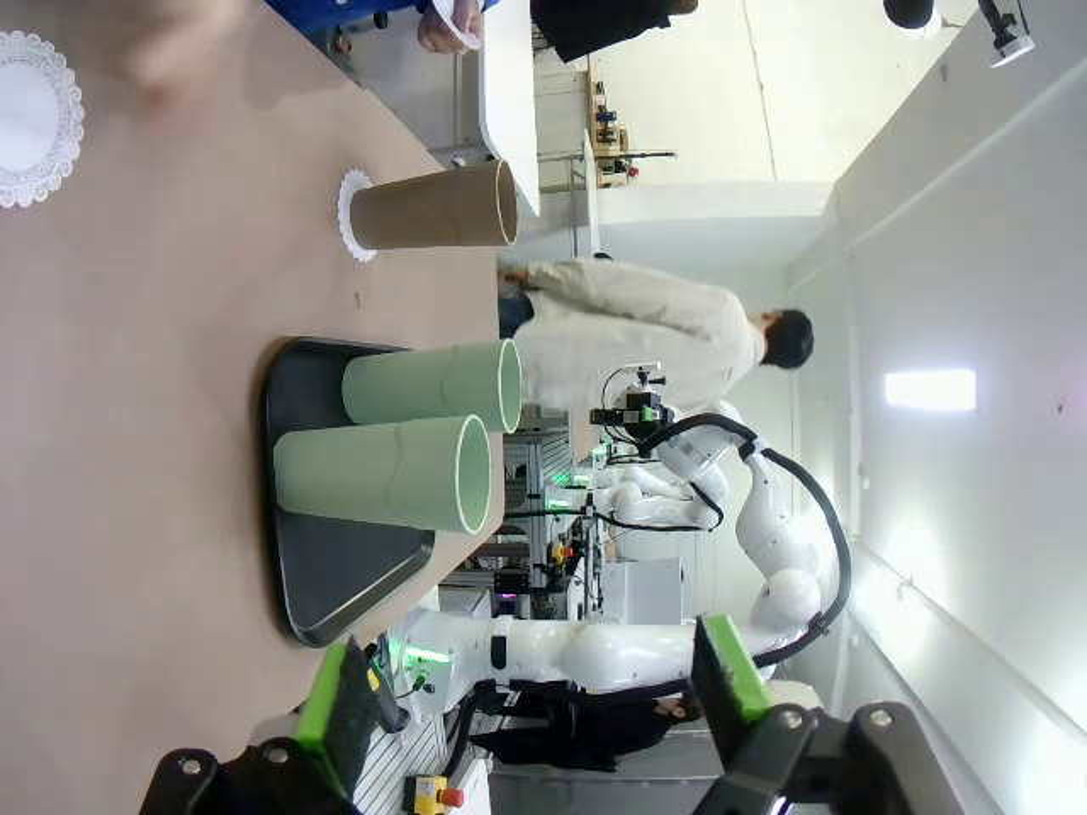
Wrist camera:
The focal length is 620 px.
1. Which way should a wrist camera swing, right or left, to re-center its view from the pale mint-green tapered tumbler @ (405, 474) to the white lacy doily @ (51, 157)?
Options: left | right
left
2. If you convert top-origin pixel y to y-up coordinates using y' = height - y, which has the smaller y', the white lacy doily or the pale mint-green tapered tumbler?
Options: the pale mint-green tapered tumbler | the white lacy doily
the pale mint-green tapered tumbler
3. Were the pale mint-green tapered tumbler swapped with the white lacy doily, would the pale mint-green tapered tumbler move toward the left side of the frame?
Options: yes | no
yes
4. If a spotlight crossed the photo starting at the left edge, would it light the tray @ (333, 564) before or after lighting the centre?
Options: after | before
before
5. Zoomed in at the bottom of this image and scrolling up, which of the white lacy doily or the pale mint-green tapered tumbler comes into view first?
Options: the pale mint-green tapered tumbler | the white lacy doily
the pale mint-green tapered tumbler
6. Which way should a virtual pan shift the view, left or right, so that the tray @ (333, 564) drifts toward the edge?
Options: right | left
right
